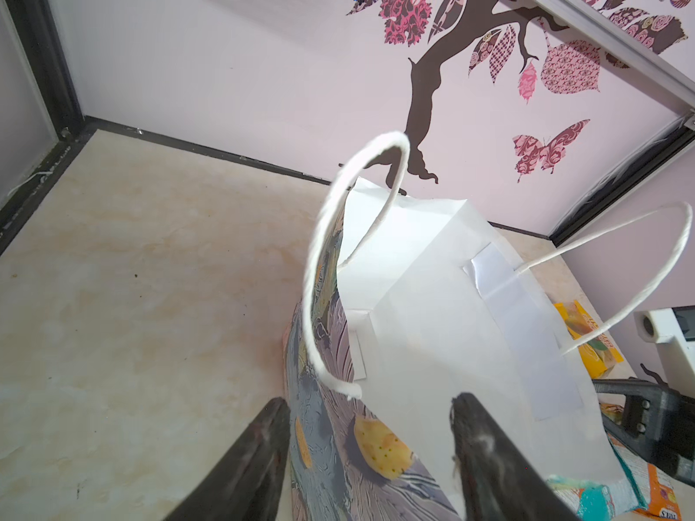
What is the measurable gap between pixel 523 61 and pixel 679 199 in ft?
1.712

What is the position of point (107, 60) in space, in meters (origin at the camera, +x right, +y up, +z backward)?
(-0.368, 0.289, -0.465)

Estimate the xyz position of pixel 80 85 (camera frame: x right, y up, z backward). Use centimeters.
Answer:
(-42.3, 26.2, -48.7)

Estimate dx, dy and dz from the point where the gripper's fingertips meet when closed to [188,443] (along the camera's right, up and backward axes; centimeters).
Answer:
(-16.7, -12.7, -22.2)

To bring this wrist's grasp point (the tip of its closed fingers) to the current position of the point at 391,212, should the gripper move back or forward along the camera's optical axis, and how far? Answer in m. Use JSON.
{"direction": "forward", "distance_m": 0.155}

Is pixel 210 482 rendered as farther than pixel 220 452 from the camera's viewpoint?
No

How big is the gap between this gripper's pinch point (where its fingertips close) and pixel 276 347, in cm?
32.5

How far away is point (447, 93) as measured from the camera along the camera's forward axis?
54.8 centimetres

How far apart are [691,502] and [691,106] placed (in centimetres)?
71.8

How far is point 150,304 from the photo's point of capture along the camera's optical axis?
37.9 centimetres

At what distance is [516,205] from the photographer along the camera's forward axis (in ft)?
2.599

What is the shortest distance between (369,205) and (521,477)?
19.7 cm

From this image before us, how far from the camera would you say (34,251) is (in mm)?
370

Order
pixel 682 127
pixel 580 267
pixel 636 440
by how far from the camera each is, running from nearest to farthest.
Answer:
pixel 636 440 → pixel 682 127 → pixel 580 267

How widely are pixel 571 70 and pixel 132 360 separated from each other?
0.835 meters

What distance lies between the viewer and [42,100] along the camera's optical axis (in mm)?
465

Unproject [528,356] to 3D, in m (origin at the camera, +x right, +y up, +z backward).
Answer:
(0.141, -0.069, -0.218)

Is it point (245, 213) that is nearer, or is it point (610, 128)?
point (245, 213)

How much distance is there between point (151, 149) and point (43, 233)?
198 mm

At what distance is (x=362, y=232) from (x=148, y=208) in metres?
0.363

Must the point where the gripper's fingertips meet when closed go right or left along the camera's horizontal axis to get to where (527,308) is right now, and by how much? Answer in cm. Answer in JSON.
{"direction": "right", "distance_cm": 13.5}

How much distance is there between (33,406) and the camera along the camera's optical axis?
0.980 feet

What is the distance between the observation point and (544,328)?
208 millimetres

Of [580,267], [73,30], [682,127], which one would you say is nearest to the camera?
[73,30]

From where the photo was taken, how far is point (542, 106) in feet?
1.911

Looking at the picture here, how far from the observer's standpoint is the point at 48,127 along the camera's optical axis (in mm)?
491

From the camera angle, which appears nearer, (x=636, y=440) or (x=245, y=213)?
(x=636, y=440)
